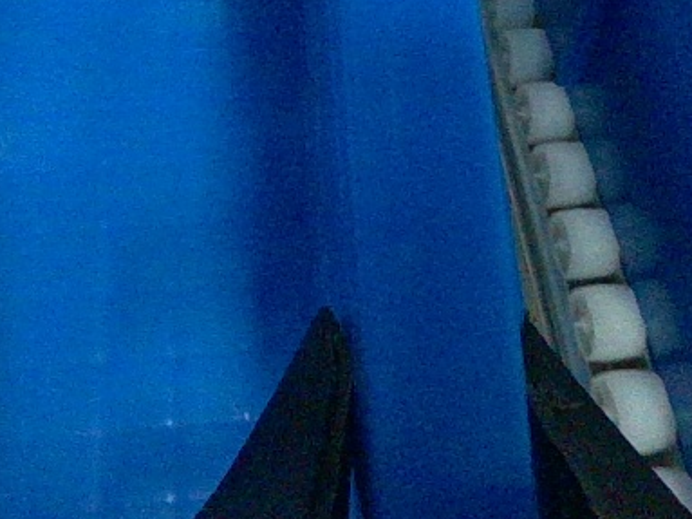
Jaw opening for the white rollers?
Answer:
0.028 m
What's the distance from my viewpoint to the white rollers?
Answer:
0.299 m
